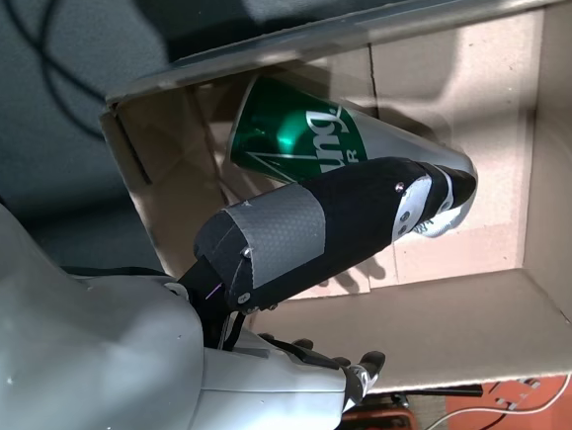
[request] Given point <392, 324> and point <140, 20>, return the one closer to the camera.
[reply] Point <140, 20>
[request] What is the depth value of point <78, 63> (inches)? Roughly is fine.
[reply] Approximately 10 in
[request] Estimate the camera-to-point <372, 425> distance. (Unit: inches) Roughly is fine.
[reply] Approximately 51 in
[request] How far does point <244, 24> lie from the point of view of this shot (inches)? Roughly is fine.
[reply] Approximately 9 in
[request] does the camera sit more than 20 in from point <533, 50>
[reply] No
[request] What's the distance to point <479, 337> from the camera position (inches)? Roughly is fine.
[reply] Approximately 10 in
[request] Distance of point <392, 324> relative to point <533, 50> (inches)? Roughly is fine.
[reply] Approximately 8 in
